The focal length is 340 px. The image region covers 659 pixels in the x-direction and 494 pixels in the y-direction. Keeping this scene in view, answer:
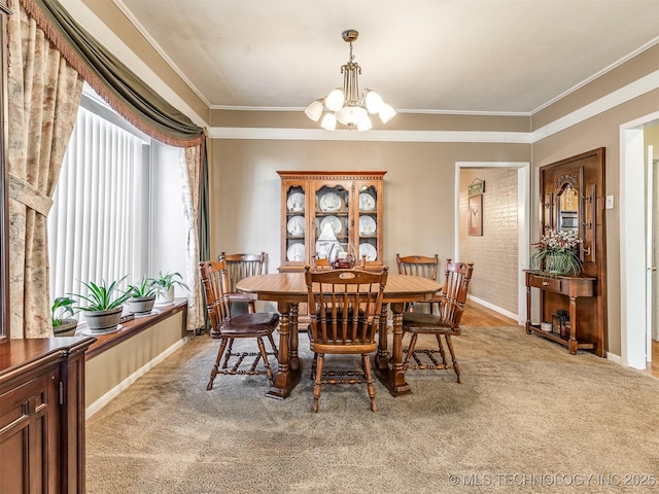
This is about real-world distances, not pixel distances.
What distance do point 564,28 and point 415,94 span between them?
1473mm

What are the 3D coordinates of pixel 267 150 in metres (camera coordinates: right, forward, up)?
(-0.77, 4.22, 1.20)

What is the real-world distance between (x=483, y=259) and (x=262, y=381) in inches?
177

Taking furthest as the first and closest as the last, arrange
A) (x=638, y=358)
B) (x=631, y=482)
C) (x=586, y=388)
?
(x=638, y=358) > (x=586, y=388) > (x=631, y=482)

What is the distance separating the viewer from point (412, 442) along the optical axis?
6.03ft

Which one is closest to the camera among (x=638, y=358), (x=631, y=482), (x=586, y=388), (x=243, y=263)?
(x=631, y=482)

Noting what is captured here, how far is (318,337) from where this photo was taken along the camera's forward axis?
223 cm

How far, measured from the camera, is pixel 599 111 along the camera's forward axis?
10.8 ft

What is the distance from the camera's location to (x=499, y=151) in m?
4.36

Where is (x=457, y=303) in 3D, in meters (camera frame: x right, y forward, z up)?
(0.95, 2.51, -0.42)

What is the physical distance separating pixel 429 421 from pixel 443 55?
2908 mm

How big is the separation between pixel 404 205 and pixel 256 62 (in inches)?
91.7

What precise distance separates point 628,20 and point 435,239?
8.44 ft

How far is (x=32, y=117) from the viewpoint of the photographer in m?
1.54

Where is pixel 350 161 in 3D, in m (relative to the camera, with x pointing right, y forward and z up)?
(0.27, 4.28, 1.08)

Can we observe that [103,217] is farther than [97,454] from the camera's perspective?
Yes

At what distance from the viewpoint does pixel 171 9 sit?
239cm

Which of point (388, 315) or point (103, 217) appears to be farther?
point (388, 315)

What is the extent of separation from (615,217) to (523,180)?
55.3 inches

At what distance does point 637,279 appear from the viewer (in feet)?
9.91

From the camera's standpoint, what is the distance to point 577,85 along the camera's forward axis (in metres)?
3.55

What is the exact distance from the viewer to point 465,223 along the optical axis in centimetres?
650

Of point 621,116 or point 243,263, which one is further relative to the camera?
point 243,263
